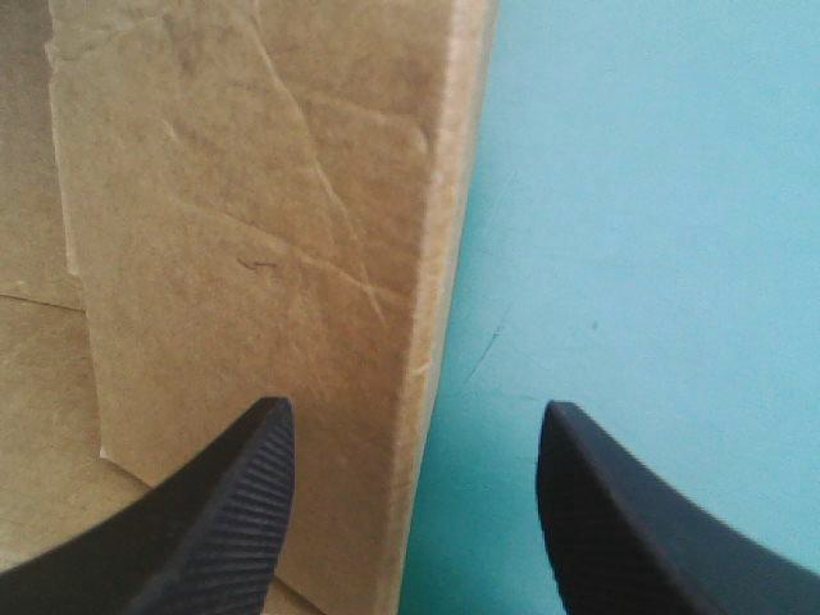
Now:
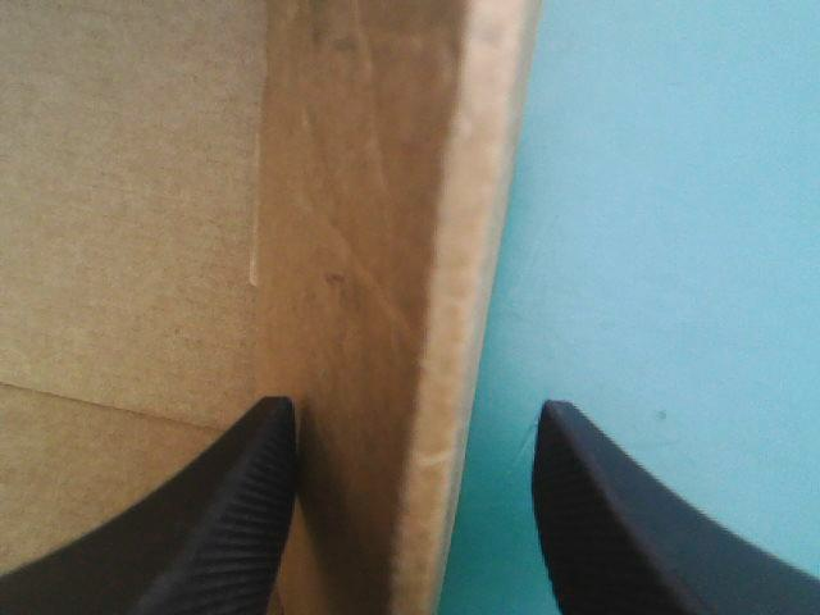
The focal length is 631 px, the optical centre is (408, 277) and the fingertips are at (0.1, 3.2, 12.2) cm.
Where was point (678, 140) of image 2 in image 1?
[612, 115]
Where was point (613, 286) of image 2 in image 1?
[558, 227]
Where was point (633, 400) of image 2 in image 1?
[573, 314]
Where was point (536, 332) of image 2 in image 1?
[497, 263]
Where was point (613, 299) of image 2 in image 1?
[558, 237]
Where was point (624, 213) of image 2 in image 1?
[569, 171]
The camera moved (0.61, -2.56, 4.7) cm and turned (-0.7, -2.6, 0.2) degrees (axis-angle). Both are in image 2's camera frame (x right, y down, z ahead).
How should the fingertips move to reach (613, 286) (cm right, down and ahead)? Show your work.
Same point in image 1: (558, 227)
Lens distortion: small
Corrected for the turn = (558, 227) rotated by (0.7, 2.6, -0.2) degrees = (589, 218)
Shift in y = 218 − 286 = -68 px
Pixels from centre = 218 − 277 = -59 px
Depth = (focal length × move down − pixels from centre × move ahead) / shift = (631 × (-2.56) − (-59) × 4.7) / (-68) = (-1615.36 − (-277.3)) / (-68) = -1338.06 / (-68) = 19.7 cm
Right of the camera = (x − centre x) × depth / focal length = (613 − 408) × 19.7 / 631 = 6.4 cm
Down from the camera = (y − centre y) × depth / focal length = (286 − 277) × 19.7 / 631 = 0.3 cm
Offset = (right, down, depth) − fingertips = (6.4, 0.3, 19.7) − (0.1, 3.2, 12.2) = (6.3, -2.9, 7.5) cm
Between the fingers? no
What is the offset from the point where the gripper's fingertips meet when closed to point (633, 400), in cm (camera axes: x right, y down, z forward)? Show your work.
Same point in image 1: (573, 314)
Lens distortion: small
Corrected for the turn = (573, 314) rotated by (0.7, 2.6, -0.2) degrees = (604, 306)
Shift in y = 306 − 400 = -94 px
Pixels from centre = 306 − 277 = 29 px
Depth = (focal length × move down − pixels from centre × move ahead) / shift = (631 × (-2.56) − 29 × 4.7) / (-94) = (-1615.36 − 136.3) / (-94) = -1751.66 / (-94) = 18.6 cm
Right of the camera = (x − centre x) × depth / focal length = (633 − 408) × 18.6 / 631 = 6.6 cm
Down from the camera = (y − centre y) × depth / focal length = (400 − 277) × 18.6 / 631 = 3.6 cm
Offset = (right, down, depth) − fingertips = (6.6, 3.6, 18.6) − (0.1, 3.2, 12.2) = (6.5, 0.4, 6.4) cm
Between the fingers? no
